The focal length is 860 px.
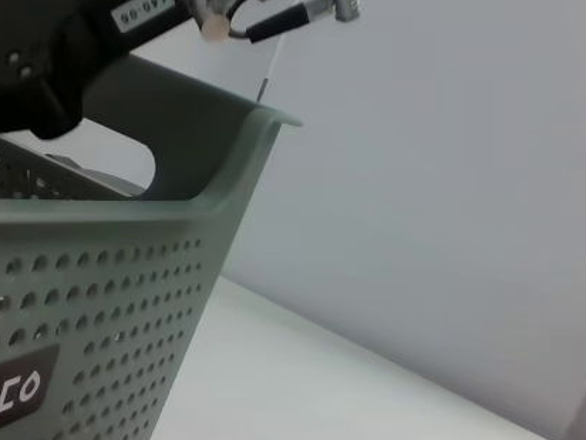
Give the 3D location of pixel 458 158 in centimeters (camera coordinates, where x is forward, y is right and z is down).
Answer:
(82.6, 15.5, -5.7)

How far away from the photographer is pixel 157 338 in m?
0.31

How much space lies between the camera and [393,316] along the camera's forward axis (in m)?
0.85

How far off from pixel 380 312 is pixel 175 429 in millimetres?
387

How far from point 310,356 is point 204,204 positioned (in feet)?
1.52

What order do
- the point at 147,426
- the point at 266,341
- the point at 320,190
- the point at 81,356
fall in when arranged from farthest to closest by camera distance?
1. the point at 320,190
2. the point at 266,341
3. the point at 147,426
4. the point at 81,356

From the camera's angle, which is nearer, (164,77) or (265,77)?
(164,77)

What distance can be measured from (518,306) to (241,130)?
570 millimetres

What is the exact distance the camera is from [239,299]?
2.731ft

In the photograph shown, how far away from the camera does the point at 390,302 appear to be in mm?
846

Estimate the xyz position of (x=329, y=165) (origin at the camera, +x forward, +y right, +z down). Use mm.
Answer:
(861, 36, -53)

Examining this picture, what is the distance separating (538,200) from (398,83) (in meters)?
0.17

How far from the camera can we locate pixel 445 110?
82.9 cm

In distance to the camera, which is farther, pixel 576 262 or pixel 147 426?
pixel 576 262

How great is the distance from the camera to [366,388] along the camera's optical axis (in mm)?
710

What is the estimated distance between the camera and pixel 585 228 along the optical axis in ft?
2.62

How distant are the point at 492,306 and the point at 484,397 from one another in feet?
0.28

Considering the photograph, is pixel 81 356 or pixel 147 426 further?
pixel 147 426

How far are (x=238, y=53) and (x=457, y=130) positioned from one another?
0.23 meters

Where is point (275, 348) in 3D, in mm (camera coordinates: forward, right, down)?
(719, -15, 107)

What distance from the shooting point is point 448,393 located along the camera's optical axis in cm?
79.1

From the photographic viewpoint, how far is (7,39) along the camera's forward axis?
290 millimetres

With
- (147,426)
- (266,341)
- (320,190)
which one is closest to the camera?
(147,426)
